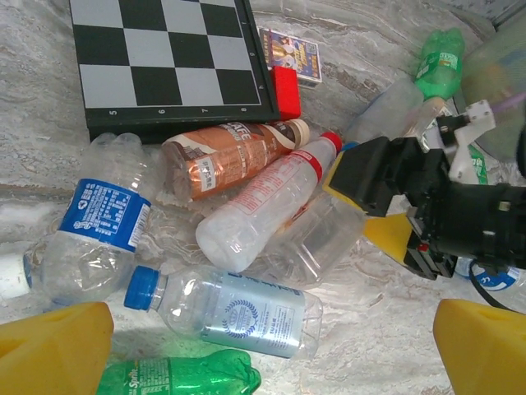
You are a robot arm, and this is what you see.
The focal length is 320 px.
How far apart are the fingertips and the brownish-orange bottle? Give it in m.
0.195 metres.
How far apart are the fingertips and the red block? Give it in m.
0.325 metres.
How far apart are the fingertips and the black-and-white chessboard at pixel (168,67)? Give it in m.
0.275 metres.
